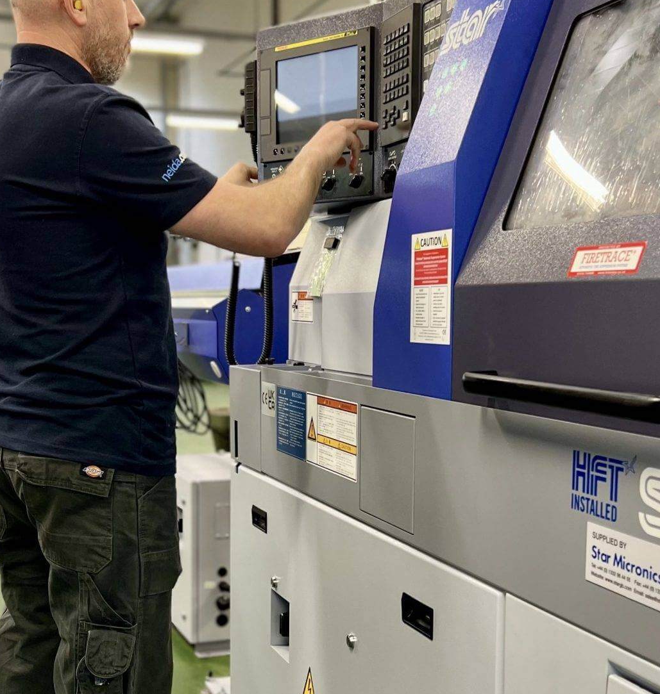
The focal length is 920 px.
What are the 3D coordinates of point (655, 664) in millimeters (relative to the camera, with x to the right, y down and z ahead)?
(283, 277, 794)

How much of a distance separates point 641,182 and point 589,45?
0.25 meters

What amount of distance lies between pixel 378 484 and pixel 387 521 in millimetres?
52

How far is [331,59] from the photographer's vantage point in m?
1.60

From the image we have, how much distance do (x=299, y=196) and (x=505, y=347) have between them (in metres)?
0.47

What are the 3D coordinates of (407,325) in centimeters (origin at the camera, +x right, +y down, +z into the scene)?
(10, -3, 121)

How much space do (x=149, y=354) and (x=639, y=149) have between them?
78 cm

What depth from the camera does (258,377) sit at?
1725mm

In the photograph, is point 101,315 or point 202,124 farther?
point 202,124

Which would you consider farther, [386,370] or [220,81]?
[220,81]

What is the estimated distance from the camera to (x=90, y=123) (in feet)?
4.12

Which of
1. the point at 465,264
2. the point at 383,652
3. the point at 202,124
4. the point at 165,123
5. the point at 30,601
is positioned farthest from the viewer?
the point at 165,123

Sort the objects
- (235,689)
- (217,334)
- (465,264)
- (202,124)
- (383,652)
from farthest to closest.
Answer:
1. (202,124)
2. (217,334)
3. (235,689)
4. (383,652)
5. (465,264)

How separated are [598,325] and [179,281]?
3.29m

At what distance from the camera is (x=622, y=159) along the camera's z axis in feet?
3.06

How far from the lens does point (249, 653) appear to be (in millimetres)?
1790

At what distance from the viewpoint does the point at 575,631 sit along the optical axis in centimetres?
89

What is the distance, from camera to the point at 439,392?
113 centimetres

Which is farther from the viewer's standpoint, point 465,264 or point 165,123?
point 165,123

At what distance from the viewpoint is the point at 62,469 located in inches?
52.5

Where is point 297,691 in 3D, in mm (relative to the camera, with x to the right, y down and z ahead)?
(-54, 585, 1584)

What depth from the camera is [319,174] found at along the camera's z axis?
138 cm

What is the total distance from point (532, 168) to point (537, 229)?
0.35ft
